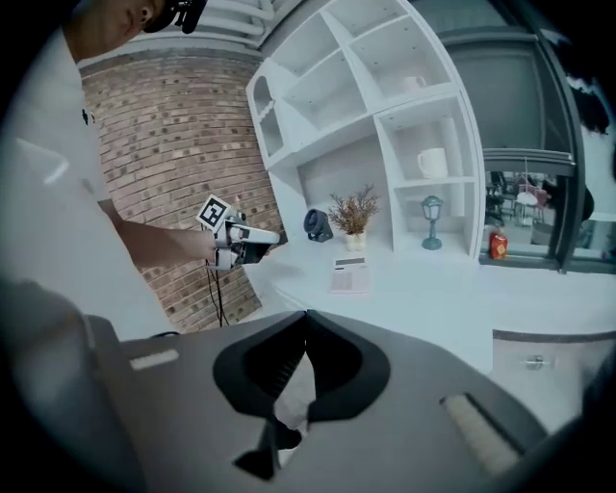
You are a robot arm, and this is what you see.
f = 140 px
Give a pixel on a calculator, and its distance along the optical axis in m.
(350, 273), 0.45 m

